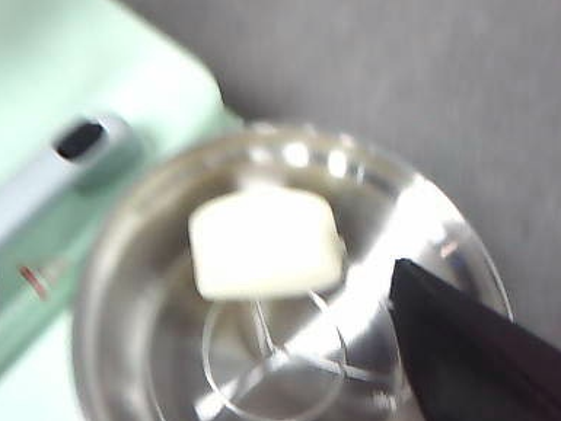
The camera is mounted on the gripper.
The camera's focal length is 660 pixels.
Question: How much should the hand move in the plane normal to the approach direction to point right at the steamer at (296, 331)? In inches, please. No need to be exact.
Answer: Right 2 inches; down 4 inches

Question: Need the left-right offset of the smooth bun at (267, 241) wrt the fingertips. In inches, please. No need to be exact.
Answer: Right 1 inch

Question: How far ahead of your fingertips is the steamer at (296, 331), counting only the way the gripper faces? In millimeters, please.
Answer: Approximately 125 millimeters

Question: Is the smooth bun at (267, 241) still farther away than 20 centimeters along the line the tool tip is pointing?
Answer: No

